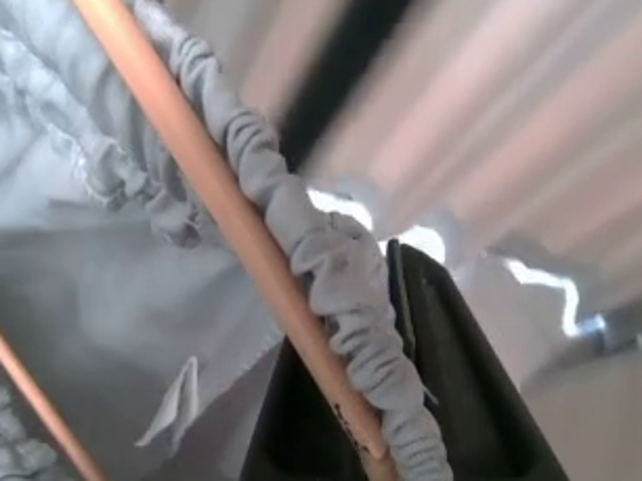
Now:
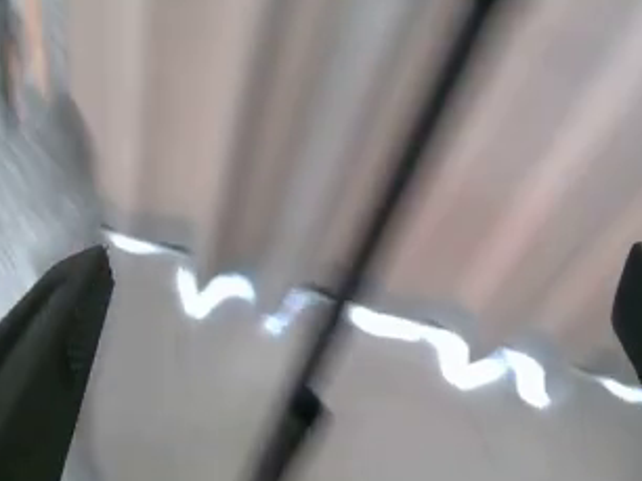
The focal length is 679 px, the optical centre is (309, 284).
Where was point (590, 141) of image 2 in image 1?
[535, 29]
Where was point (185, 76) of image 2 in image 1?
out of view
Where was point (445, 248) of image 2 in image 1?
[367, 130]
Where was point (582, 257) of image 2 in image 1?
[508, 150]
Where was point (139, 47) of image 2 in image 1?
out of view
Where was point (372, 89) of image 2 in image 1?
out of view
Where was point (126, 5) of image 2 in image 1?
out of view
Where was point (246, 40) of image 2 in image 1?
out of view
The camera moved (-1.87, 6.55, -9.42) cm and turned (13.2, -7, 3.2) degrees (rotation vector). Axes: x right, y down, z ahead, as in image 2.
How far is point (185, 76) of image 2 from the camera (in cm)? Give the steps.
Same point in image 1: out of view, so can't triangulate
Depth ≈ 111.7 cm
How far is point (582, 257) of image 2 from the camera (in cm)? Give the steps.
Same point in image 1: (508, 150)
Lens distortion: small
Without the rotation = (508, 150) rotated by (-13.2, 7, -3.2) degrees = (593, 292)
Disparity in y = 292 − 257 = 35 px
Pixels from centre = 292 − 284 = 8 px
Depth = (focal length × move down − pixels from centre × move ahead) ÷ disparity = (679 × 6.55 − 8 × (-9.42)) ÷ 35 = (4447.45 − (-75.36)) ÷ 35 = 4522.81 ÷ 35 = 129.2 cm
